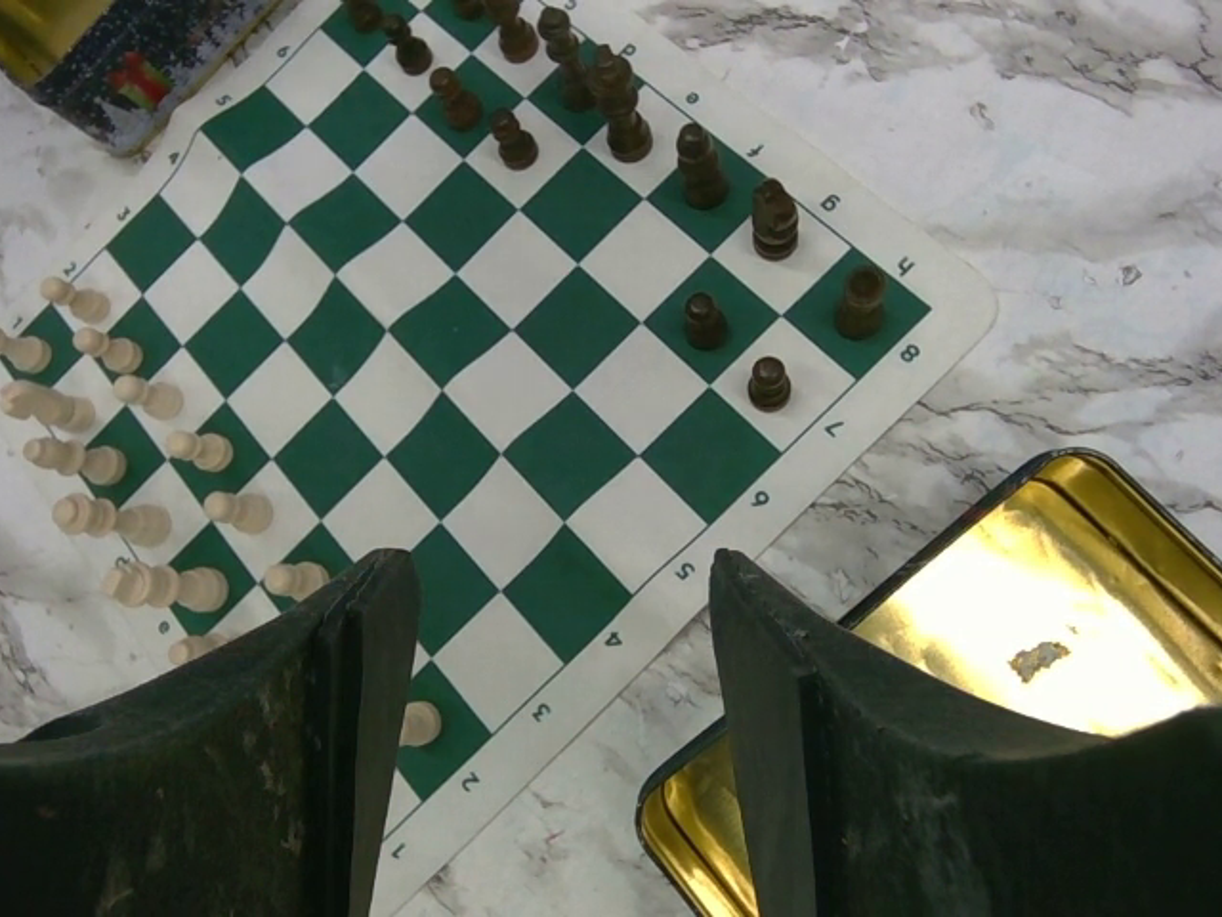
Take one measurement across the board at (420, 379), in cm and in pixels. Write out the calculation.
Real size ≈ 33.1 cm
Endpoints: (149, 647), (721, 85)
Size in pixels = √((721 - 149)² + (647 - 85)²) = 802 px
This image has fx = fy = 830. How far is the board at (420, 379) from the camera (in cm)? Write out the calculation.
Distance from the camera = focal length × real size / size in pixels = 830 × 33.1 / 802 = 34.3 cm
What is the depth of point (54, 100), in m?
0.358
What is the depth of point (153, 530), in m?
0.352
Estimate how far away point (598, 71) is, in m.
0.289
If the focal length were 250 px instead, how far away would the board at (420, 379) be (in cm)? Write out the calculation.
Distance from the camera = focal length × real size / size in pixels = 250 × 33.1 / 802 = 10.3 cm
